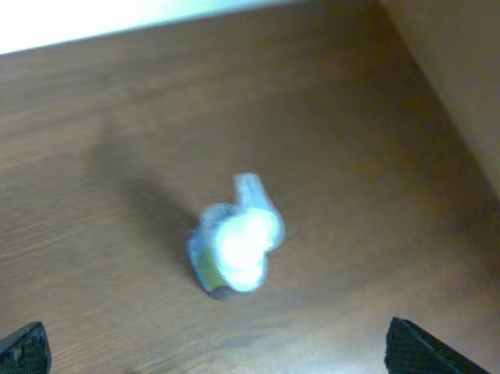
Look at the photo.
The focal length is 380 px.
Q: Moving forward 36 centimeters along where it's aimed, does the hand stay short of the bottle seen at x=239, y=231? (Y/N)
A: N
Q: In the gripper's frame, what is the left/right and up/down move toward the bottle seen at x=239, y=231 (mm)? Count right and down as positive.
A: (26, 67)
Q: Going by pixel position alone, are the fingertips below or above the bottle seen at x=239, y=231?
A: below
